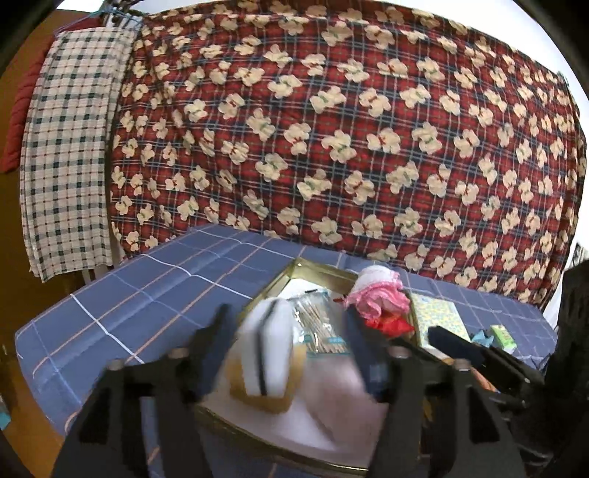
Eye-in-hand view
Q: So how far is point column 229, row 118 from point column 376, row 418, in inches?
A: 24.7 inches.
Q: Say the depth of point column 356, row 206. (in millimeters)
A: 491 millimeters.
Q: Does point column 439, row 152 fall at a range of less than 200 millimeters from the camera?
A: No.
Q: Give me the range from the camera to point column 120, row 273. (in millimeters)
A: 311 millimeters.
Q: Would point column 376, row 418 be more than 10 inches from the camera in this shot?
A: No.
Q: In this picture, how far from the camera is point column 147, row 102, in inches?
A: 20.8 inches.
